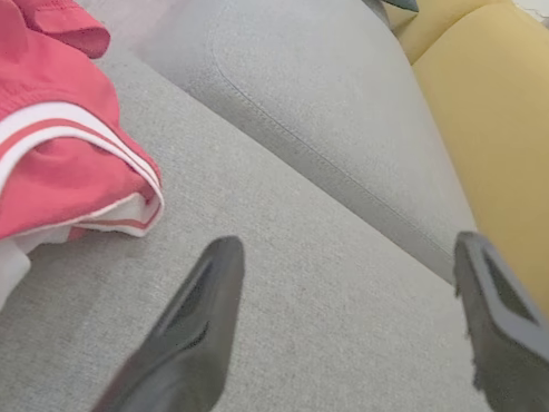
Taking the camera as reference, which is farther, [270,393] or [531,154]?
[531,154]

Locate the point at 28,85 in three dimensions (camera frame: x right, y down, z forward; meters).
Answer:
(-0.092, -0.046, 0.218)

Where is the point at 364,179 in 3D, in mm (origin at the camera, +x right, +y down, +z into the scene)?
(118, -34, 695)

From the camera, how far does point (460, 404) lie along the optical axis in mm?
383

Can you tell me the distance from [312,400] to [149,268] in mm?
111

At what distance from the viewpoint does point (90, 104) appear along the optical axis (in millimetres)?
256

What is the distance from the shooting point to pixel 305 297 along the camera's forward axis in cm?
35.1

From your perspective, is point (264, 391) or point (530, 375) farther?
point (264, 391)

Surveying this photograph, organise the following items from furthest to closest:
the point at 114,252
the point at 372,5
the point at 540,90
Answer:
the point at 372,5
the point at 540,90
the point at 114,252

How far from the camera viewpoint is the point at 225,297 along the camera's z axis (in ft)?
0.31

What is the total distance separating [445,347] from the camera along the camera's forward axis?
43.0 centimetres

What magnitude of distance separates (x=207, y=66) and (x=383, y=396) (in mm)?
442

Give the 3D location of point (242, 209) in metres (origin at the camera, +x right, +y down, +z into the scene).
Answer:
(-0.021, 0.003, 0.377)

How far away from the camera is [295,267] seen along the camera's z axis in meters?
0.37

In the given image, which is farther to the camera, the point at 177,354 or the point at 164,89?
the point at 164,89

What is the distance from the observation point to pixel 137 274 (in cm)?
27.8

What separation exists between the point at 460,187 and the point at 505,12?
750 millimetres

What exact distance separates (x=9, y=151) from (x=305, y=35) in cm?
71.8

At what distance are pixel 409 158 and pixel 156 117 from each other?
1.589 ft

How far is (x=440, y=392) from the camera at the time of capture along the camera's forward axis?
376mm

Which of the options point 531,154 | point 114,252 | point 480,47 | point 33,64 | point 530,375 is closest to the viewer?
point 530,375

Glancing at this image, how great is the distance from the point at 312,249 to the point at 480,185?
28.79 inches

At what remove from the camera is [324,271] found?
390 millimetres
